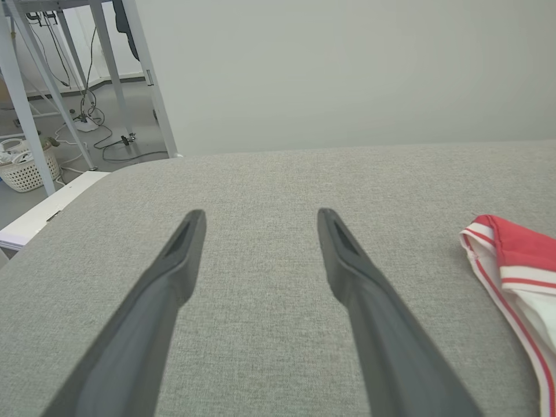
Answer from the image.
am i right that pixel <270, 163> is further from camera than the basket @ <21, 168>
no
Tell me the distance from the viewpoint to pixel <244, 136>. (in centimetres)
67.9 centimetres
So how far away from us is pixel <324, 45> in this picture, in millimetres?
544 millimetres
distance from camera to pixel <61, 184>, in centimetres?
114.6 centimetres
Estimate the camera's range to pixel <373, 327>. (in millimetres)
68 millimetres
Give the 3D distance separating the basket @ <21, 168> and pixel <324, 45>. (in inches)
50.5 inches
